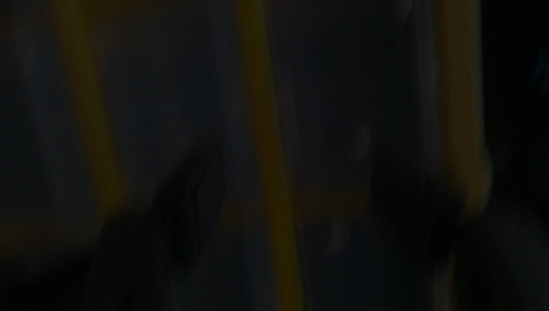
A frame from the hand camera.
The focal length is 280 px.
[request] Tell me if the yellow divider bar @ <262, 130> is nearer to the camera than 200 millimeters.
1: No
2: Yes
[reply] 2
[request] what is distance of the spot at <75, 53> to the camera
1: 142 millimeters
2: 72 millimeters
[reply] 1
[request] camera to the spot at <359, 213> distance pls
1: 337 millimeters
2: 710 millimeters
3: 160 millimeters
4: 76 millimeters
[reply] 3
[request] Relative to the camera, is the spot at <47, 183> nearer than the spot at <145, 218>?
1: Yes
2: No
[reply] 2
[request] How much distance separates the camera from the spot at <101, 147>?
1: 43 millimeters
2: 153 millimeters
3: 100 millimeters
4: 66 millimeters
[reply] 2
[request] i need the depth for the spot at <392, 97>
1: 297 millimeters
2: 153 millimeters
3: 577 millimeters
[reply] 2
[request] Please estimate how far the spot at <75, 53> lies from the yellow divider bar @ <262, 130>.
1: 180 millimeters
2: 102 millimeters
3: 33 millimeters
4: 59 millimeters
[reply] 2
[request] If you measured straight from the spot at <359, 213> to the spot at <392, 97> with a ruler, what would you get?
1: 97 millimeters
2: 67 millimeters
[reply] 2
